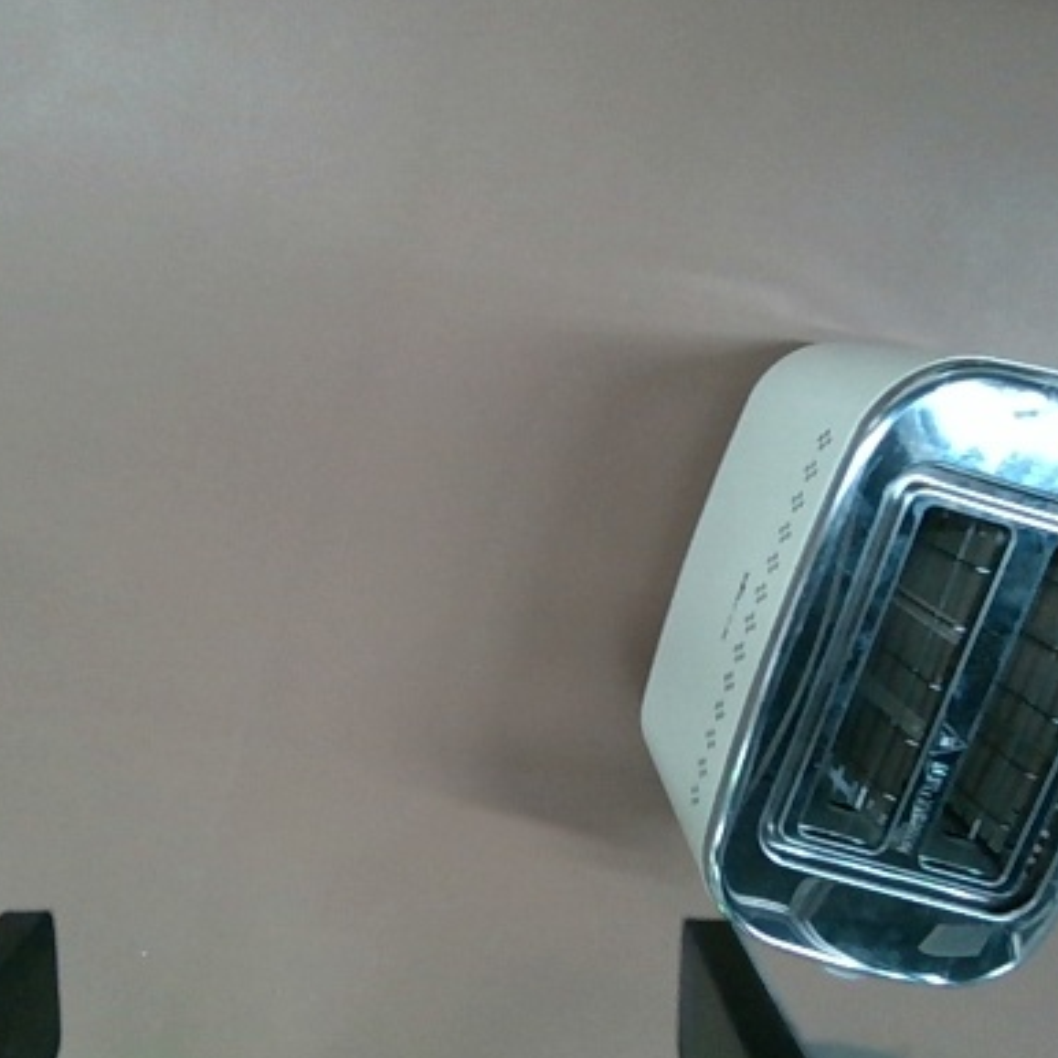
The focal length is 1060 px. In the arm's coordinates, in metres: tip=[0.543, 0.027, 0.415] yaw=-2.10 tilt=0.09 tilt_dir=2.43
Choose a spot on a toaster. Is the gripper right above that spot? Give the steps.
Toaster: pixel (963, 675)
Where the gripper would land: (432, 507)
Error right in the picture: about 0.207 m
Error up in the picture: about -0.040 m
Picture right, in the arm's axes = (cos(yaw), sin(yaw)) = (cos(-2.10), sin(-2.10)) = (-0.505, -0.863)
Picture up, in the arm's axes = (-sin(yaw), cos(yaw)) = (0.863, -0.505)
Move = error right * picture right + error up * picture up = 0.207 * (-0.505, -0.863) + (-0.040) * (0.863, -0.505) = (-0.139, -0.158) m
New position = tip + move = (0.543, 0.027) + (-0.139, -0.158) = (0.404, -0.131) m
Length of the move = sqrt((-0.139)^2 + (-0.158)^2) = 0.210 m
Lined up (within 0.02 m)? 0.210 >= 0.02, so no
